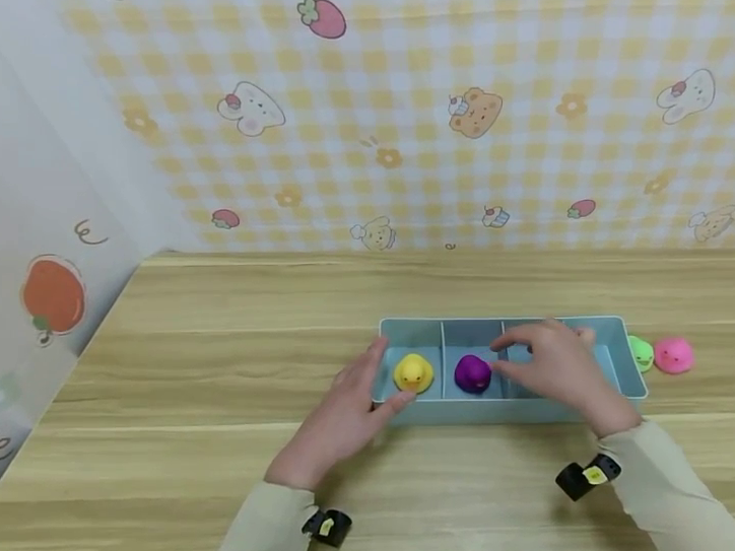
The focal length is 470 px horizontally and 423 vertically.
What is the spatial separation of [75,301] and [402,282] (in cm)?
41.6

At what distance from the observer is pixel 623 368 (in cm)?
52.1

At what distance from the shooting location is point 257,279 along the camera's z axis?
2.368 ft

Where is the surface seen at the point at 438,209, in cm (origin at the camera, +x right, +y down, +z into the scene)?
(10.0, -10.4, 66.5)

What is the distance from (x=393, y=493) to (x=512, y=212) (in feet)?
1.407

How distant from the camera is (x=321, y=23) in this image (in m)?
0.489

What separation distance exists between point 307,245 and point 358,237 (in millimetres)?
83

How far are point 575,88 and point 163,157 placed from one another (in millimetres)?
518

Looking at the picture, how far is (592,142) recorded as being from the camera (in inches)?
21.77

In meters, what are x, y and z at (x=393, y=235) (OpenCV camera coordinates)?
(0.039, -0.067, 0.715)

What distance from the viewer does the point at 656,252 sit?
664mm

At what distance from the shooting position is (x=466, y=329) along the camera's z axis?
572mm

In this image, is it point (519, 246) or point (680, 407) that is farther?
point (519, 246)

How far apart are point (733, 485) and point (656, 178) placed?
418 mm

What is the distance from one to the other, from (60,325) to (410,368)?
436 millimetres

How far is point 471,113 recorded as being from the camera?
0.545 meters

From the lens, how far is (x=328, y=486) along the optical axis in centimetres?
50.1

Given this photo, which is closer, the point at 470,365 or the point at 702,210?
the point at 470,365

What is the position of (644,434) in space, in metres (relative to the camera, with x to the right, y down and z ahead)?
(0.217, 0.140, 0.340)

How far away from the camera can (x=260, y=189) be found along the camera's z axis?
2.222ft
